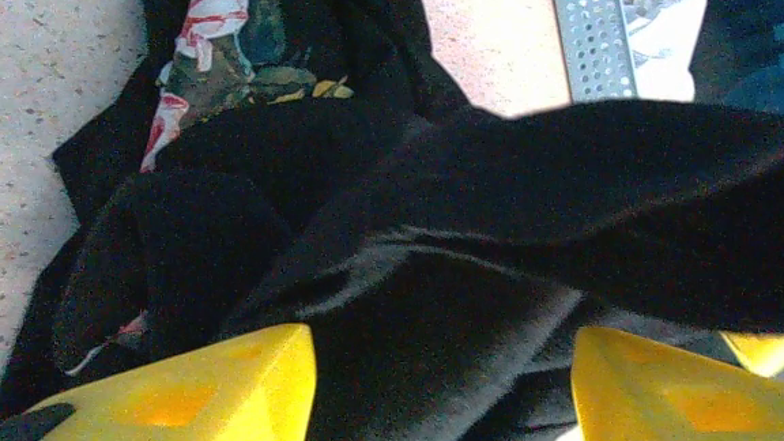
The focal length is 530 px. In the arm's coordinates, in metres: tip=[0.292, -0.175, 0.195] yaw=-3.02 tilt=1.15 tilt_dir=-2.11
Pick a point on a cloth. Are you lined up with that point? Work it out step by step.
Cloth: at (705, 230)
Where the gripper would land if lowered vertically: (106, 342)
Gap right in the image ~ -0.006 m (measured in the arm's xy plane; from this camera angle, the point appears right of the landing spot)
Gap up in the image ~ 0.016 m
Image right, in the arm's axes = (cos(yaw), sin(yaw)) = (cos(-3.02), sin(-3.02)) = (-0.993, -0.121)
Image up, in the arm's axes = (-sin(yaw), cos(yaw)) = (0.121, -0.993)
Move = gap right * image right + gap up * image up = -0.006 * (-0.993, -0.121) + 0.016 * (0.121, -0.993) = (0.008, -0.015) m
Goal = tip + move = (0.292, -0.175) + (0.008, -0.015) = (0.300, -0.190) m
Distance to move = sqrt(0.008**2 + (-0.015)**2) = 0.017 m
Lined up (within 0.02 m)? 0.017 < 0.02, so yes
